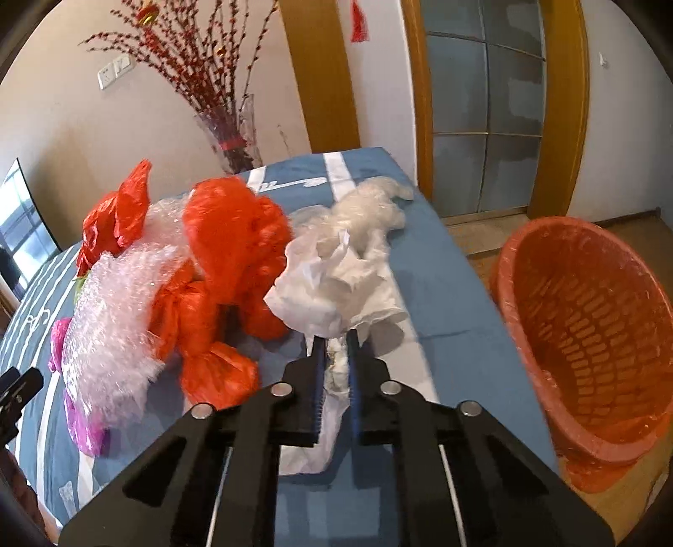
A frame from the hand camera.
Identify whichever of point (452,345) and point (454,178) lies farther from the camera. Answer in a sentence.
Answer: Checking point (452,345) against point (454,178), the farther from the camera turns out to be point (454,178).
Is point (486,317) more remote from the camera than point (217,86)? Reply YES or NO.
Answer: NO
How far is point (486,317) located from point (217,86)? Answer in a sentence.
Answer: Point (486,317) and point (217,86) sit about 54.1 centimetres from each other.
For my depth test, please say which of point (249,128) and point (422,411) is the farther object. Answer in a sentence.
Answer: When point (249,128) and point (422,411) are compared by camera distance, the farther is point (249,128).
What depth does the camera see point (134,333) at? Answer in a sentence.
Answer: As far as I can tell, point (134,333) is 9.9 centimetres from the camera.
